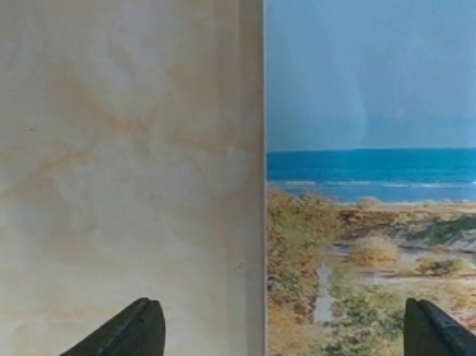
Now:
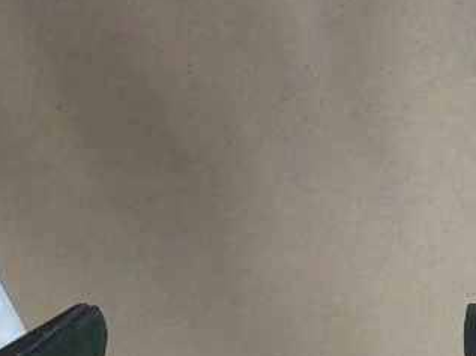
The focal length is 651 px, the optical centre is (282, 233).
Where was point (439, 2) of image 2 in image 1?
out of view
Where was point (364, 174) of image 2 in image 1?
out of view
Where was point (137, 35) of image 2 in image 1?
out of view
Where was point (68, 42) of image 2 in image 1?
out of view
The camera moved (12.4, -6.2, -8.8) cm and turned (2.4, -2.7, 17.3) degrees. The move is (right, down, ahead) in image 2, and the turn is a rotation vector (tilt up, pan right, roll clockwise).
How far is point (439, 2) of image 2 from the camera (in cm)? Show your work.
Same point in image 1: out of view, so can't triangulate
Depth by eye ≈ 20.3 cm
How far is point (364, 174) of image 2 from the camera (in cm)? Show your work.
Same point in image 1: out of view, so can't triangulate
Depth by eye ≈ 22.5 cm
